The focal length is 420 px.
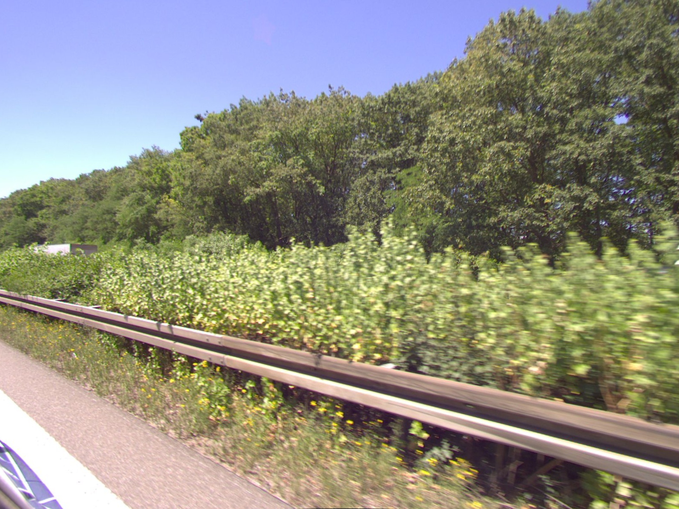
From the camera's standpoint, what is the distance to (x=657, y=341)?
211 cm

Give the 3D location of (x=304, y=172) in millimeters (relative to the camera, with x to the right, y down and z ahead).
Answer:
(-3469, -7991, 42407)

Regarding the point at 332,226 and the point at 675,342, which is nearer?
the point at 675,342

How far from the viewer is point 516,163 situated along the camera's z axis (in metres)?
24.5

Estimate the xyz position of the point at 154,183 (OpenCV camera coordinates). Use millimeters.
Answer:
(-33628, -12538, 77757)

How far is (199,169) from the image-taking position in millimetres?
55552

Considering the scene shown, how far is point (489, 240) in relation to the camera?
94.3ft

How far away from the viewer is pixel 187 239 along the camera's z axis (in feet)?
195

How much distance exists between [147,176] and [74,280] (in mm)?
78194

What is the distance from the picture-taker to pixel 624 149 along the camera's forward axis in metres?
22.3

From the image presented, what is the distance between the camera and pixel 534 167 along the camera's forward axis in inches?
1256

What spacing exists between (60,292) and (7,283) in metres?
4.11

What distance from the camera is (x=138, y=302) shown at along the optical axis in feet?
29.1

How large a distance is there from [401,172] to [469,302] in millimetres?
38086

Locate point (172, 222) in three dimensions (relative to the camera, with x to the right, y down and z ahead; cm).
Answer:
(-2653, -496, 6777)

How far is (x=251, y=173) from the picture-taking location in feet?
152

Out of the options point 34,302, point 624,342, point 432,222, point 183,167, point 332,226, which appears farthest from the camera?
point 183,167

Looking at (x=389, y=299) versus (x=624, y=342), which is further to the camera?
(x=389, y=299)

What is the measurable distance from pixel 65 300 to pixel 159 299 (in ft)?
5.73

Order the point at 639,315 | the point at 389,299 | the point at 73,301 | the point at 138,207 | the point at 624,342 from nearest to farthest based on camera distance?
1. the point at 639,315
2. the point at 624,342
3. the point at 389,299
4. the point at 73,301
5. the point at 138,207

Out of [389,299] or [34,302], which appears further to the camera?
[34,302]

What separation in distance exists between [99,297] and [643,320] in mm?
7943

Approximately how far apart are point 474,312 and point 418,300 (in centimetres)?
42
